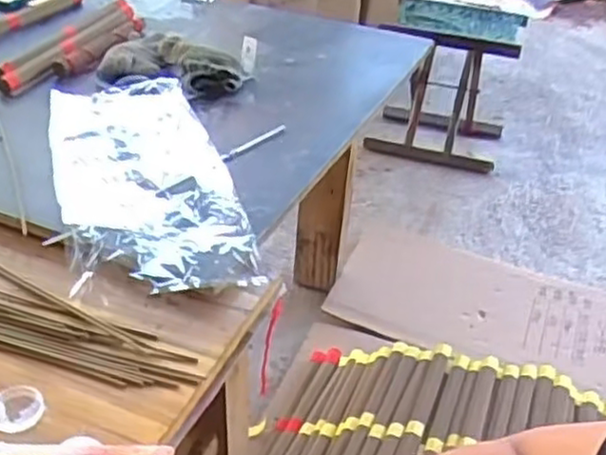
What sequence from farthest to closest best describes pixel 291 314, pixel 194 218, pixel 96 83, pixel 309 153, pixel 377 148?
1. pixel 377 148
2. pixel 291 314
3. pixel 96 83
4. pixel 309 153
5. pixel 194 218

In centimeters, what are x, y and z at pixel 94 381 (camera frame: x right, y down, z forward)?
(-16.0, 11.8, 54.5)

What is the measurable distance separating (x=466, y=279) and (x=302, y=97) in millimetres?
531

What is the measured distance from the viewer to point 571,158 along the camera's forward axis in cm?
172.7

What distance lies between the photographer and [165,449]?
0.468 m

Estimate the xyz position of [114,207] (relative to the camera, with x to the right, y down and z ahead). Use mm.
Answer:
(-182, -20, 692)

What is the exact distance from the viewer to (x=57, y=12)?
1.130 m

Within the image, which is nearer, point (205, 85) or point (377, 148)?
point (205, 85)

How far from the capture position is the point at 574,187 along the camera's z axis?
1.623 m

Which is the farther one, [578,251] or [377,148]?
[377,148]

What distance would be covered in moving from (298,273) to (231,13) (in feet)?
1.509

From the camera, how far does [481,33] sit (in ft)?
5.077

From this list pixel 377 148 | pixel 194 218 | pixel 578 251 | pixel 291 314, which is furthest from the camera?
pixel 377 148

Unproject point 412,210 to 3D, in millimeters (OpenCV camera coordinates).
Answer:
(233, -35, 1561)

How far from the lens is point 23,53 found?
960mm

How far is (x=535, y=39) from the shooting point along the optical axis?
2217 mm

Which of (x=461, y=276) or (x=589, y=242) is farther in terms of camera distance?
(x=589, y=242)

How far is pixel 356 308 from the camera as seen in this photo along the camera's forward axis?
122.6cm

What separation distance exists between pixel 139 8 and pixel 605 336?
93.2cm

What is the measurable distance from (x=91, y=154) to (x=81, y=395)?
29.2 cm

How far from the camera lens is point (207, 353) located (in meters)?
0.578

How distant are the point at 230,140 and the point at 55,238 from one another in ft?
0.808

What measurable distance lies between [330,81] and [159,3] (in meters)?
0.374
